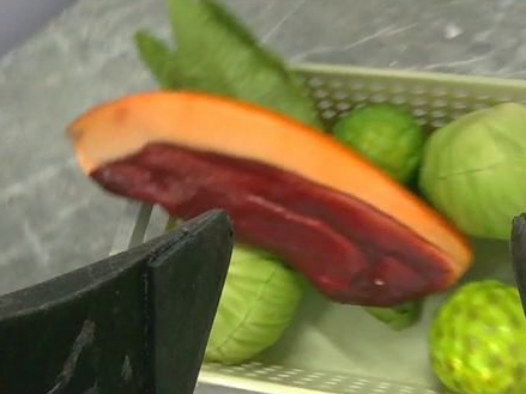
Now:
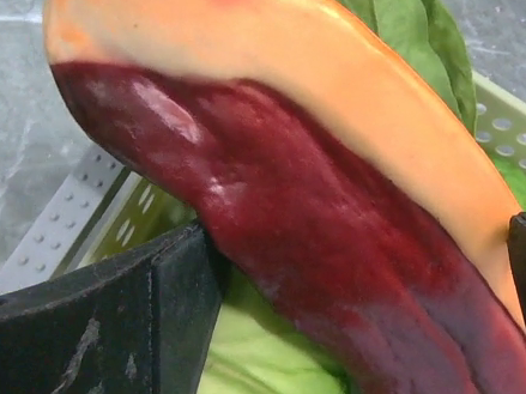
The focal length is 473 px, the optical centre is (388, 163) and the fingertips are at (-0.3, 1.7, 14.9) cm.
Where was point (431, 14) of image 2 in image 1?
[258, 53]
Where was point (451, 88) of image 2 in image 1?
[285, 86]
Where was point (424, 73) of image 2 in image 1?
[265, 84]
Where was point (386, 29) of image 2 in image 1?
[230, 75]
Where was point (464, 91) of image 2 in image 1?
[292, 85]
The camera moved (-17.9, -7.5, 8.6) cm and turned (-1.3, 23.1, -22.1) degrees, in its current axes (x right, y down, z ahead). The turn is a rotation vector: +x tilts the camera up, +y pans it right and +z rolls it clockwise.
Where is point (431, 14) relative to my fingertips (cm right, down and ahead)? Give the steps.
Match in image 1: (258, 53)
Lens distortion: small
Corrected for the turn = (258, 53) rotated by (1.3, -23.1, 22.1) degrees = (88, -73)
Shift in x = 88 − 431 = -343 px
Pixels from centre = 88 − 388 = -300 px
Depth = (focal length × move right − pixels from centre × move ahead) / shift = (473 × (-17.9) − (-300) × 8.6) / (-343) = (-8466.7 − (-2580)) / (-343) = -5886.7 / (-343) = 17.2 cm
Right of the camera = (x − centre x) × depth / focal length = (431 − 388) × 17.2 / 473 = 1.6 cm
Down from the camera = (y − centre y) × depth / focal length = (14 − 163) × 17.2 / 473 = -5.4 cm
Offset = (right, down, depth) − fingertips = (1.6, -5.4, 17.2) − (-0.3, 1.7, 14.9) = (1.9, -7.1, 2.3) cm
Between the fingers? no
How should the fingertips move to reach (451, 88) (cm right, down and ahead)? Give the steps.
Match in image 1: (285, 86)
Lens distortion: small
Corrected for the turn = (285, 86) rotated by (1.3, -23.1, 22.1) degrees = (107, -20)
Shift in x = 107 − 451 = -344 px
Pixels from centre = 107 − 388 = -281 px
Depth = (focal length × move right − pixels from centre × move ahead) / shift = (473 × (-17.9) − (-281) × 8.6) / (-344) = (-8466.7 − (-2416.6)) / (-344) = -6050.1 / (-344) = 17.6 cm
Right of the camera = (x − centre x) × depth / focal length = (451 − 388) × 17.6 / 473 = 2.3 cm
Down from the camera = (y − centre y) × depth / focal length = (88 − 163) × 17.6 / 473 = -2.8 cm
Offset = (right, down, depth) − fingertips = (2.3, -2.8, 17.6) − (-0.3, 1.7, 14.9) = (2.6, -4.5, 2.7) cm
Between the fingers? no
